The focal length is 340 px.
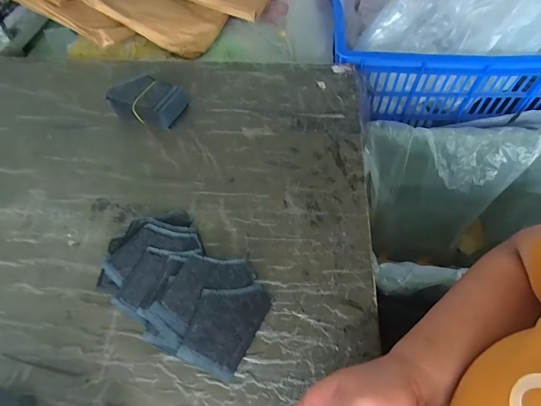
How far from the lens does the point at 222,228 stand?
1.521 feet

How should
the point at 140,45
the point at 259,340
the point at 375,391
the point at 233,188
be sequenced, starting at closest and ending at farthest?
the point at 375,391, the point at 259,340, the point at 233,188, the point at 140,45

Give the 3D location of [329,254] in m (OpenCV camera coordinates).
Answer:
(0.074, 0.065, 0.435)

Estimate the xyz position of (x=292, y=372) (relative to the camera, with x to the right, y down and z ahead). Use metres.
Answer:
(0.023, 0.178, 0.362)

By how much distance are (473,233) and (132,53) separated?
0.869 m

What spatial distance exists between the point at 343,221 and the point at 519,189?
531 mm

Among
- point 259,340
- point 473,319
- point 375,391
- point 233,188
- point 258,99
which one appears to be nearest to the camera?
point 375,391

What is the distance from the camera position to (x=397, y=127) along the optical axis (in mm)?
683

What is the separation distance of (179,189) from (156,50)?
1.275 feet

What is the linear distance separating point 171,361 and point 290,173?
289 mm

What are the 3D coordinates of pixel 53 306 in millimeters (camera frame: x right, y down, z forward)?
(-262, 126, 418)

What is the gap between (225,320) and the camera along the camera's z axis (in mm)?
387

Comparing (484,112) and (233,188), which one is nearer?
(233,188)

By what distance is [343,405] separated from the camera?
0.808ft

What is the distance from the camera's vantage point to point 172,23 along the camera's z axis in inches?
29.07

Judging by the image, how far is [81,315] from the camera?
411 mm

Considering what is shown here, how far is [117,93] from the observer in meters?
0.556

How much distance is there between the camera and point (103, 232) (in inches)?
18.61

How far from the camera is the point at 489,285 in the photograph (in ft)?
1.058

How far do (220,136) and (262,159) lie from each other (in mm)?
83

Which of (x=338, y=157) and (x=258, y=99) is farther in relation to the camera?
(x=258, y=99)

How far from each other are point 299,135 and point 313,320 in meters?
0.290

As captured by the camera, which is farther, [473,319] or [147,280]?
[147,280]
